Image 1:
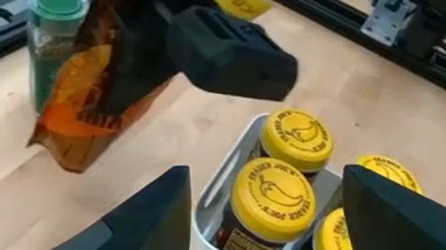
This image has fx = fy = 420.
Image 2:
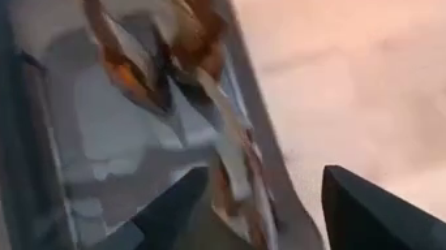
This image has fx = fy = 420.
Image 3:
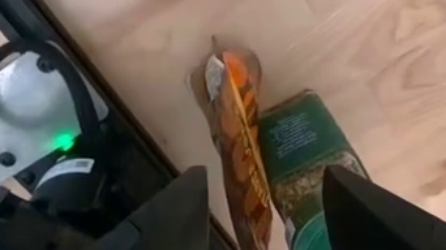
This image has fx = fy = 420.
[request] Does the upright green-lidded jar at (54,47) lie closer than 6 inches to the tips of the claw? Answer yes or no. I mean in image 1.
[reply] no
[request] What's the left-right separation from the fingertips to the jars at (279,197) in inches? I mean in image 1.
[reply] right by 0.8 inches
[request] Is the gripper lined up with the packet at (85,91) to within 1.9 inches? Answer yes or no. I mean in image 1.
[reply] no
